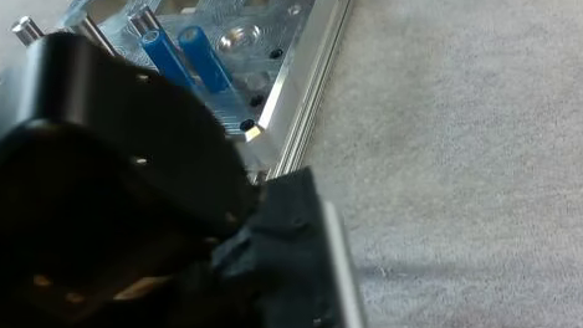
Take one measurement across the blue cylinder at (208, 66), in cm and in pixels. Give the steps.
Physical span ≈ 4.8 cm
Endpoints: (185, 29), (222, 89)
Apparent span = √((222 − 185)² + (89 − 29)²) = 70 px
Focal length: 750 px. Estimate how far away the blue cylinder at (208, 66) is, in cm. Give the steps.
Depth = focal length × physical span ÷ apparent span = 750 × 4.8 ÷ 70 = 51.4 cm
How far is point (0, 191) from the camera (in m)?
0.20
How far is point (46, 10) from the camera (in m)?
0.79
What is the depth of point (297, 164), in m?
0.53
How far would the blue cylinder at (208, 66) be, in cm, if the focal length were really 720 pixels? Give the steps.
Depth = focal length × physical span ÷ apparent span = 720 × 4.8 ÷ 70 = 49.4 cm
